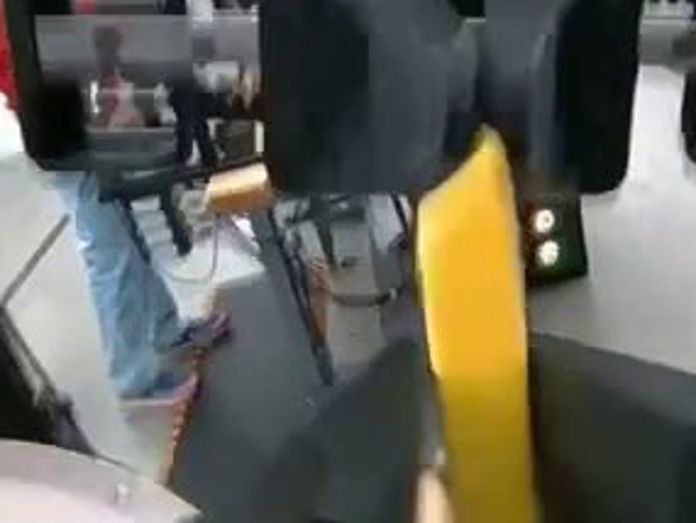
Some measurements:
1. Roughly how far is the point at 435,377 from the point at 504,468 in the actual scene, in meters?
Just about 0.013 m.
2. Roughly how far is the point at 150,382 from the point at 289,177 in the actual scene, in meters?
Just about 2.579 m.
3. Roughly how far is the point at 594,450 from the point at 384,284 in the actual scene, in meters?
Just about 2.481 m.
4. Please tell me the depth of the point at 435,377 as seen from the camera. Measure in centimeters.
Roughly 9.3 cm from the viewpoint.
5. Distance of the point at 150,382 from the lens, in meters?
Somewhere near 2.626 m.
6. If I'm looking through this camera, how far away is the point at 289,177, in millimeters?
Approximately 156 mm.
